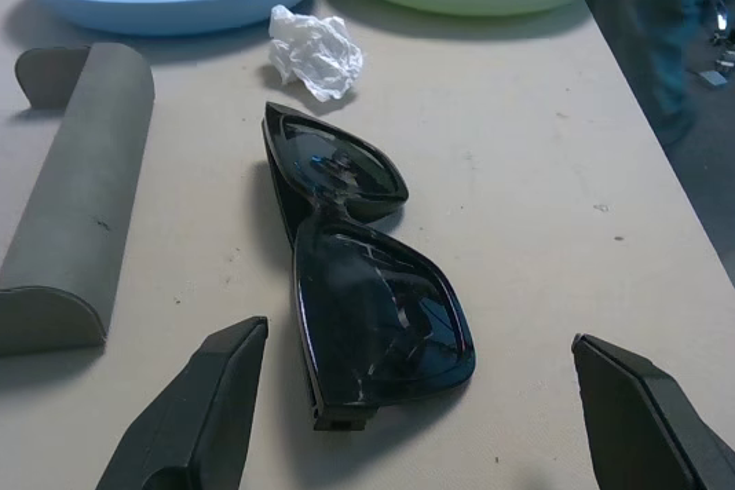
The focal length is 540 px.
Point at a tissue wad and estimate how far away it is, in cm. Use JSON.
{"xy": [313, 48], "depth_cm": 26.4}
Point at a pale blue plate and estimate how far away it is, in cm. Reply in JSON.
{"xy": [147, 10], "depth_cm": 28.5}
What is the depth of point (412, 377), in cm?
14.6
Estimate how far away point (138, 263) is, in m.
0.188
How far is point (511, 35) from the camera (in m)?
0.328
